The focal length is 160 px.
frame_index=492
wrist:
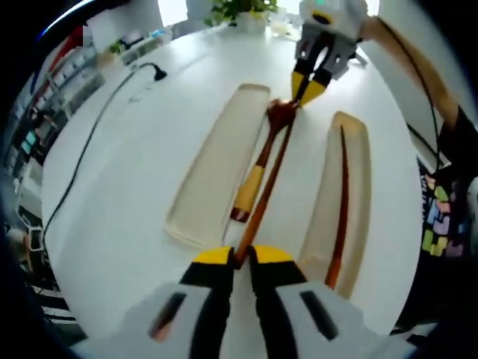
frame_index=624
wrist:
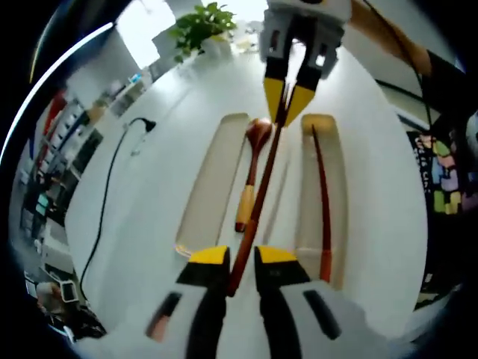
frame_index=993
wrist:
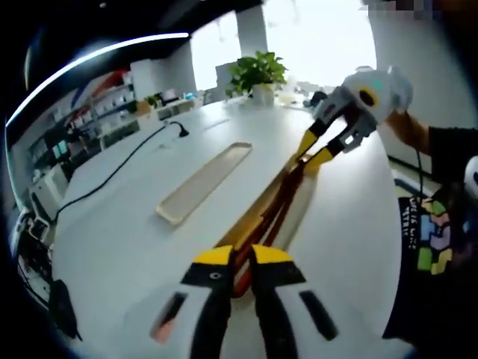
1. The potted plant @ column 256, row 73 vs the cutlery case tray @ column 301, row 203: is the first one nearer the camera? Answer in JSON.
{"result": false}
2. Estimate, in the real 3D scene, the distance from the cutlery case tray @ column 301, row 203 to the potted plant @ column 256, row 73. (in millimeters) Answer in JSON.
{"result_mm": 903}
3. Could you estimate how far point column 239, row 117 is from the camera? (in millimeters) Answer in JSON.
{"result_mm": 636}
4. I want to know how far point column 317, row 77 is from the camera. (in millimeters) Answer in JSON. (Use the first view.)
{"result_mm": 164}
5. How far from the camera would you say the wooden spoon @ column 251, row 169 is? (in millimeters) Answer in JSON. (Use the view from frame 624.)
{"result_mm": 200}
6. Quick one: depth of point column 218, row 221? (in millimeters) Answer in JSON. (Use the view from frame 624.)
{"result_mm": 176}
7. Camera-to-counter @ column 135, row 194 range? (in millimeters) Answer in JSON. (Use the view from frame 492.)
{"result_mm": 148}
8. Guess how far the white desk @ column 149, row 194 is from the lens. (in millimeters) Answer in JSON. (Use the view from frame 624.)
{"result_mm": 235}
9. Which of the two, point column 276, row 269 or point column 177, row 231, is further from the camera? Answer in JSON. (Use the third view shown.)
{"result": "point column 177, row 231"}
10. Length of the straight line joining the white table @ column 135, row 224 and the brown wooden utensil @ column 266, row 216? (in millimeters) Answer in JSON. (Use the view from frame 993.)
{"result_mm": 191}
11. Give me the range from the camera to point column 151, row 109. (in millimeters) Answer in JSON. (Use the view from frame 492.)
{"result_mm": 227}
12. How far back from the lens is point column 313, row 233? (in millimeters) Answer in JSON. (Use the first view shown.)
{"result_mm": 122}
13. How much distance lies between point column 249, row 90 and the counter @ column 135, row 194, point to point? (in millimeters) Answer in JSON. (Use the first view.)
{"result_mm": 224}
